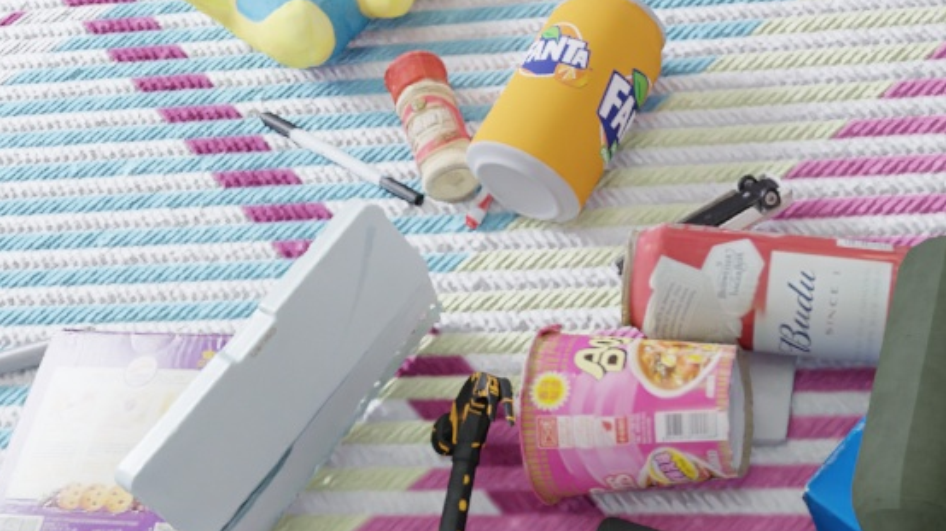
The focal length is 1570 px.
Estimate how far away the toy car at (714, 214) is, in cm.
93.0
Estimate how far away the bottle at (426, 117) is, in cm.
101.9
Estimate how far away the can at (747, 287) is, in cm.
86.6
